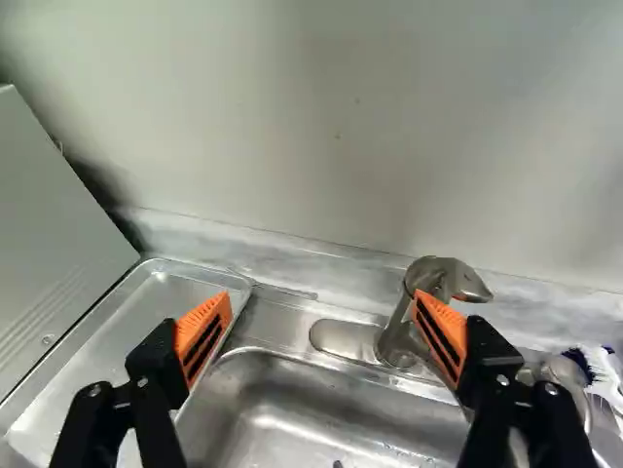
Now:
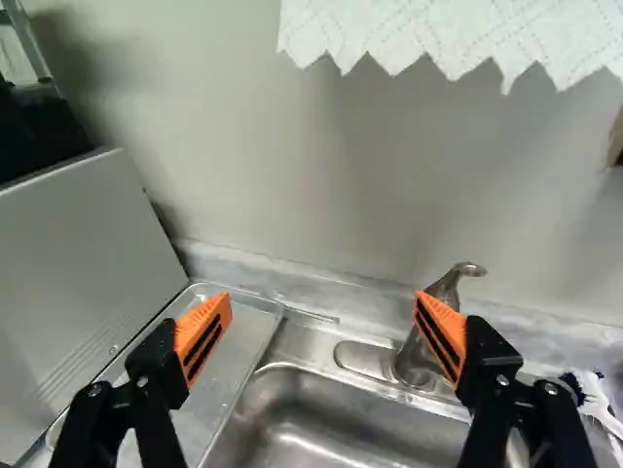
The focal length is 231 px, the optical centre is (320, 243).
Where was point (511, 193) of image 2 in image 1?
[533, 128]
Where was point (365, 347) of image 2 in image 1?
[345, 325]
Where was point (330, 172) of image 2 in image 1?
[290, 105]
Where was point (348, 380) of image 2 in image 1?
[327, 364]
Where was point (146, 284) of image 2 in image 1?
[79, 263]
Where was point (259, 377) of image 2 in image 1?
[223, 364]
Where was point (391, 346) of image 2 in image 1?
[374, 323]
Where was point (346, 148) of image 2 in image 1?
[308, 67]
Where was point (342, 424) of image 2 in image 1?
[322, 405]
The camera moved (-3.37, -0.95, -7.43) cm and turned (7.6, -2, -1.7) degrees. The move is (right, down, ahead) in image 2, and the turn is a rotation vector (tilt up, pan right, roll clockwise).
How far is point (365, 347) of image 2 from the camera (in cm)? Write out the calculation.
Match in image 1: (345, 325)
Lens distortion: small
With the camera's turn undone = (345, 325) rotated by (-7.6, 2, 1.7) degrees = (352, 363)
Disparity in y = 363 - 347 = 16 px
Pixels from centre = 363 - 243 = 120 px
Depth = (focal length * move down - pixels from centre * move ahead) / disparity = (231 * (-0.95) - 120 * (-7.43)) / 16 = (-219.45 - (-891.6)) / 16 = 672.15 / 16 = 42.0 cm
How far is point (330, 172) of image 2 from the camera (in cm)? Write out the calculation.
Match in image 1: (290, 105)
Lens distortion: small
With the camera's turn undone = (290, 105) rotated by (-7.6, 2, 1.7) degrees = (303, 143)
Disparity in y = 143 - 172 = -29 px
Pixels from centre = 143 - 243 = -100 px
Depth = (focal length * move down - pixels from centre * move ahead) / disparity = (231 * (-0.95) - (-100) * (-7.43)) / (-29) = (-219.45 - 743) / (-29) = -962.45 / (-29) = 33.2 cm
